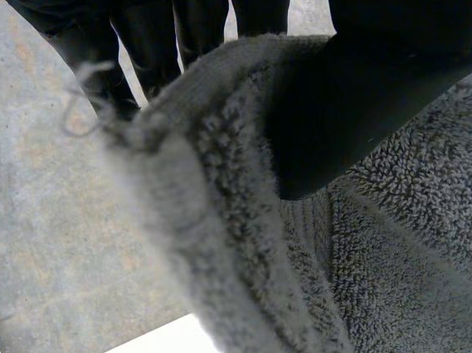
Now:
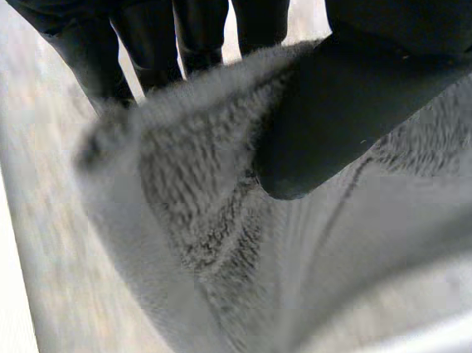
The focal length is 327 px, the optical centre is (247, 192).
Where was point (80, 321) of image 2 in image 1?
[18, 270]
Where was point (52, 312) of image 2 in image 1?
out of view
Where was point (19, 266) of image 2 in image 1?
out of view
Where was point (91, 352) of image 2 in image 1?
[34, 297]
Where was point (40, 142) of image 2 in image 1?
out of view
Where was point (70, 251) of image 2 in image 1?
out of view
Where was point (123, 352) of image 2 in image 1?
[66, 294]
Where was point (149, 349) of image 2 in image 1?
[92, 287]
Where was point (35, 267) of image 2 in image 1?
out of view
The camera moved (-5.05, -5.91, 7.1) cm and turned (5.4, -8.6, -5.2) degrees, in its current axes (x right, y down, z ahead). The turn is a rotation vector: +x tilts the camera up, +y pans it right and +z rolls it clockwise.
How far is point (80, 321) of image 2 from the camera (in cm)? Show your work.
Same point in image 1: (18, 270)
Lens distortion: small
Corrected for the turn = (18, 270) rotated by (-5.4, 8.6, 5.2) degrees = (74, 277)
Disparity in y = 277 - 321 = -44 px
Pixels from centre = 277 - 192 = 85 px
Depth = (focal length * move down - pixels from centre * move ahead) / disparity = (327 * (-5.91) - 85 * 7.1) / (-44) = (-1932.57 - 603.5) / (-44) = -2536.07 / (-44) = 57.6 cm
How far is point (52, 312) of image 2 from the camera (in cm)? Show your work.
Same point in image 1: out of view, so can't triangulate
Estimated depth ≈ 57.1 cm
